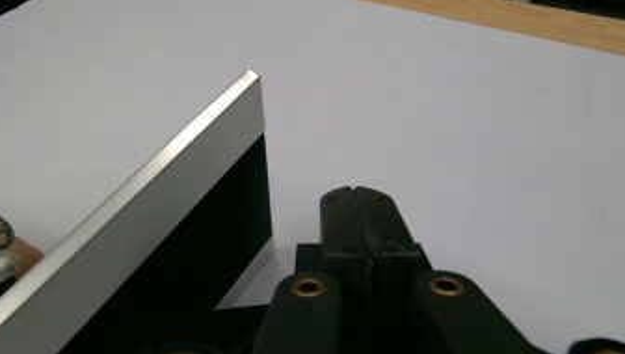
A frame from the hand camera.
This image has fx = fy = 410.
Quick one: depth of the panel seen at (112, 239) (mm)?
96 millimeters.
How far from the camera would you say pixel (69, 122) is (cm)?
39.4 centimeters.
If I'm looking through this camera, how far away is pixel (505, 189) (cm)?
28.6 centimeters.
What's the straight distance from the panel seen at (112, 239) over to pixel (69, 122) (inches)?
14.1 inches.
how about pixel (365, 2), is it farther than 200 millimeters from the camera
Yes.
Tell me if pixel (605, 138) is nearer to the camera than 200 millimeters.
No.
